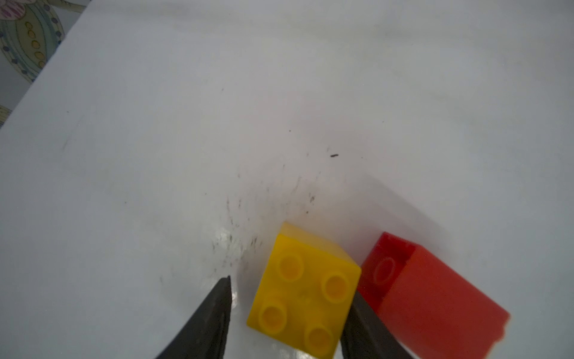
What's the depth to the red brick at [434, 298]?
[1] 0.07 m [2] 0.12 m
[1] 0.07 m
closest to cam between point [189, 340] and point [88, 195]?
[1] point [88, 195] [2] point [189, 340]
[2] point [189, 340]
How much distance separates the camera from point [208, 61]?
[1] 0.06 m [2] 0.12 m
[2] 0.12 m
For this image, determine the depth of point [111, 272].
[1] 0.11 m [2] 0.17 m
[1] 0.11 m
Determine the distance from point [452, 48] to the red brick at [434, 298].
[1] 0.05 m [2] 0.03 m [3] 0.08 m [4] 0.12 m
[4] 0.12 m
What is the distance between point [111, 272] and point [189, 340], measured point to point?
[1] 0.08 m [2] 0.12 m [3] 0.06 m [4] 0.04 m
[1] 0.08 m
